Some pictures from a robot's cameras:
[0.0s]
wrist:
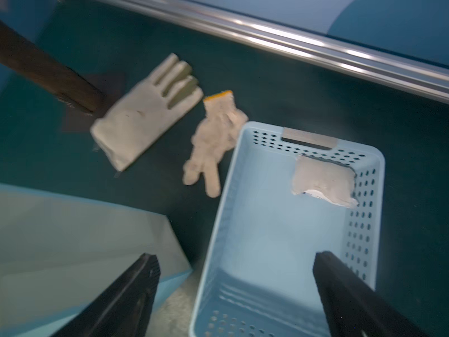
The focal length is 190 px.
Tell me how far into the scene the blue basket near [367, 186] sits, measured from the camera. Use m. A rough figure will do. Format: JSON {"result_m": 0.29}
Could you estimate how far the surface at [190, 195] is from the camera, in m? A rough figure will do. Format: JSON {"result_m": 0.39}
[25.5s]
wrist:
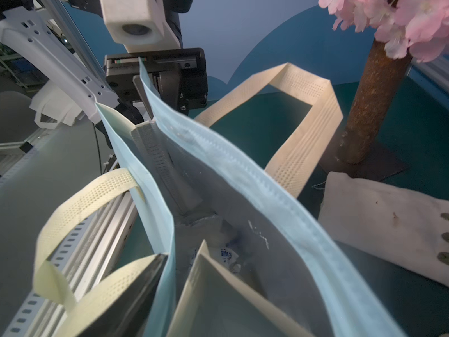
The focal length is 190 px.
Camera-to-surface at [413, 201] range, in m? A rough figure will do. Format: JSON {"result_m": 0.31}
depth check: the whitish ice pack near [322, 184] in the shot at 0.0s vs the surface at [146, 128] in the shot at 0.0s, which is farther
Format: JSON {"result": "surface at [146, 128] in the shot at 0.0s"}
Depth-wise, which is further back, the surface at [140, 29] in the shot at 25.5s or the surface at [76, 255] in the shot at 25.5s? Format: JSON {"result": "surface at [76, 255] in the shot at 25.5s"}
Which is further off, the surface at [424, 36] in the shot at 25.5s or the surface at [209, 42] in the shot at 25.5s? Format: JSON {"result": "surface at [209, 42] in the shot at 25.5s"}
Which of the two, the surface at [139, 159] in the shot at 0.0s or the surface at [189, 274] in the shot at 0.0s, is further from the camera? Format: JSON {"result": "surface at [139, 159] in the shot at 0.0s"}
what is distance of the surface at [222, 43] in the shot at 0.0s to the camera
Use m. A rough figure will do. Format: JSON {"result_m": 0.45}
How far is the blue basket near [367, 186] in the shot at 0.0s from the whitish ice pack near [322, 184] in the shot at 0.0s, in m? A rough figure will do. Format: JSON {"result_m": 0.06}
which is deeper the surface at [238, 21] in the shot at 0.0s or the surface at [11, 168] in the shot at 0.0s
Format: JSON {"result": "surface at [11, 168] in the shot at 0.0s"}
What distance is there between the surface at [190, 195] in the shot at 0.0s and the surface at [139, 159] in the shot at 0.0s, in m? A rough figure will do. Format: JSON {"result_m": 0.14}
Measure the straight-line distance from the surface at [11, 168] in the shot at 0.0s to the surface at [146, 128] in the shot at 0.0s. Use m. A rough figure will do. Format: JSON {"result_m": 0.36}
